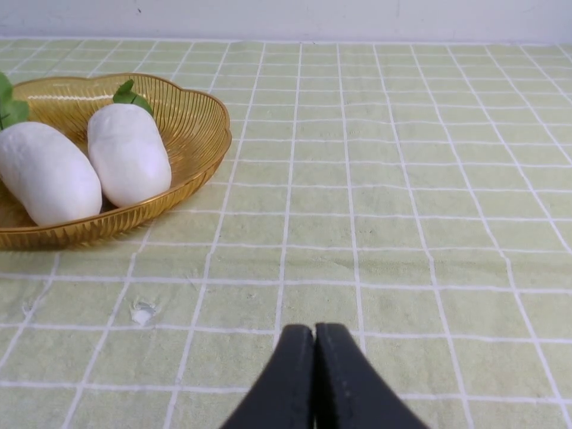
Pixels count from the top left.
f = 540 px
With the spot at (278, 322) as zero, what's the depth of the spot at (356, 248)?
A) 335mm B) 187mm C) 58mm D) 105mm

C

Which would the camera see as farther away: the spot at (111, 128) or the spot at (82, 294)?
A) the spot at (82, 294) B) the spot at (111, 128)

B

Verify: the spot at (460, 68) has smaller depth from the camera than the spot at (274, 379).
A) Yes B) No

B

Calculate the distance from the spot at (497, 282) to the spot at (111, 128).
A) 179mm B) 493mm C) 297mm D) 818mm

C

